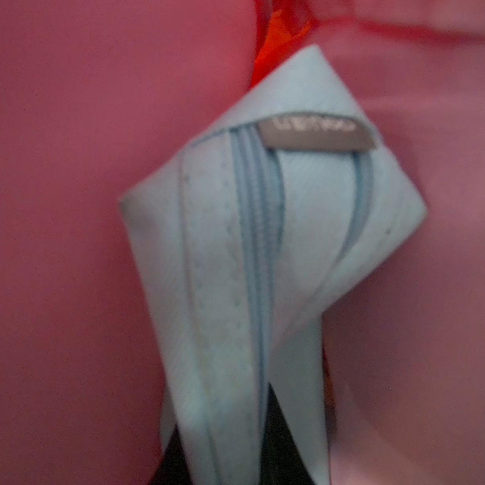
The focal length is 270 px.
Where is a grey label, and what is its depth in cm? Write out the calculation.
Pixel: (314, 132)
Endpoints: (258, 129), (370, 134)
Span in the image = √((370 − 258)² + (134 − 129)²) = 112 px
True span ≈ 2.6 cm
Distance = focal length × true span / span in the image = 270 × 2.6 / 112 = 6.3 cm
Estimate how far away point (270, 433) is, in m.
0.07
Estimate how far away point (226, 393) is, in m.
0.07
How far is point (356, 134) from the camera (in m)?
0.06
